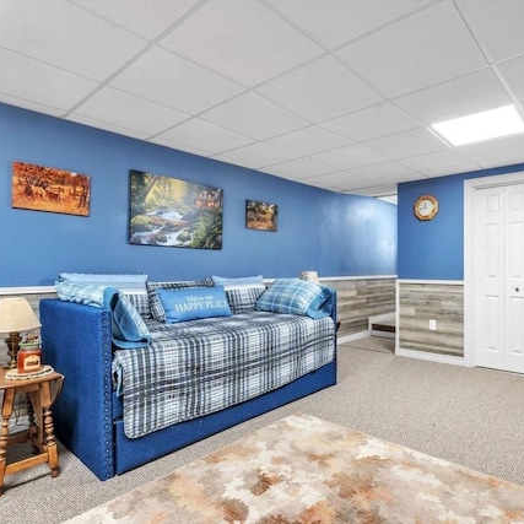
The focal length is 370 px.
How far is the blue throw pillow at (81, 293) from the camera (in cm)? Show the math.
Opposite edges: (55, 290), (105, 296)
True size ≈ 31.8 cm
Apparent size = √((105 - 55)² + (296 - 290)²) = 50 px
Depth = focal length × true size / apparent size = 370 × 31.8 / 50 = 235.3 cm
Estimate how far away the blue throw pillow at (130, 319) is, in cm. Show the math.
Opposite edges: (120, 290), (128, 349)
True size ≈ 34.4 cm
Apparent size = √((128 - 120)² + (349 - 290)²) = 60 px
Depth = focal length × true size / apparent size = 370 × 34.4 / 60 = 212.1 cm
